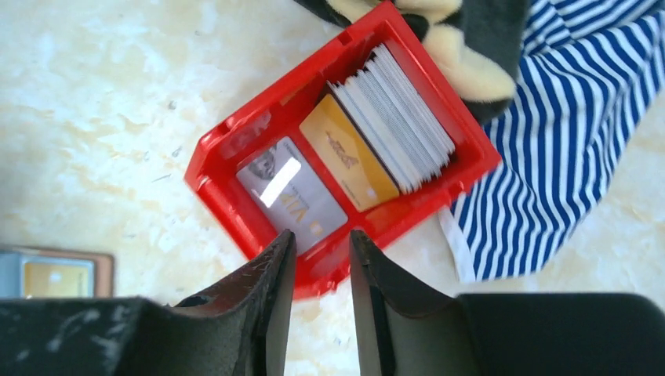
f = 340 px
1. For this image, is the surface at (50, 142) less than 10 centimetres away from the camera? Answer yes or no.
No.
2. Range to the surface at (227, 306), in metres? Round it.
About 0.07 metres.
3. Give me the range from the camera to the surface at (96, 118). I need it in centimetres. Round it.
About 28 centimetres.
